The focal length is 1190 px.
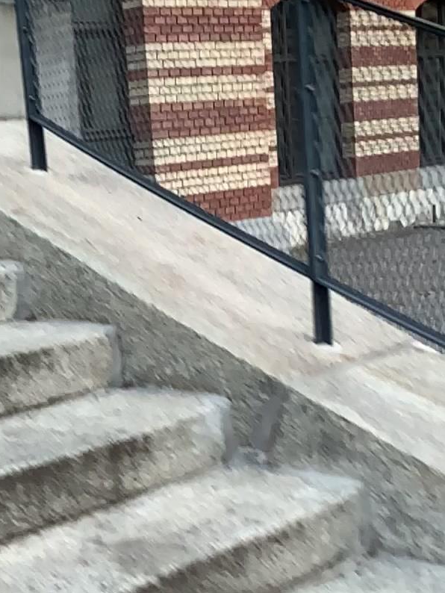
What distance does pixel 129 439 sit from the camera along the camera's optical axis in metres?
2.37

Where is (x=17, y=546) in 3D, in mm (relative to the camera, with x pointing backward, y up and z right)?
(-2087, -446, -365)

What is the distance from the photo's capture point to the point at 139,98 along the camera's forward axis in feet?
9.90

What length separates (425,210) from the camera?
8.41 feet

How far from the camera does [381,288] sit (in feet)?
8.69

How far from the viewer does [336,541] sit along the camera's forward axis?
2298 millimetres

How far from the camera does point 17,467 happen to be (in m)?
2.16

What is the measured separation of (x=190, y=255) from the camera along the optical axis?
300 cm

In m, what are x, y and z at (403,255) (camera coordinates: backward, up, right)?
(-2.60, 0.09, 0.39)

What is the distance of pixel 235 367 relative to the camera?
258 cm

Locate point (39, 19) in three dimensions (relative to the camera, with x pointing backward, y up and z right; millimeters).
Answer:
(-3245, 761, -502)

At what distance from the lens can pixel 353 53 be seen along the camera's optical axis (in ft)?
8.50
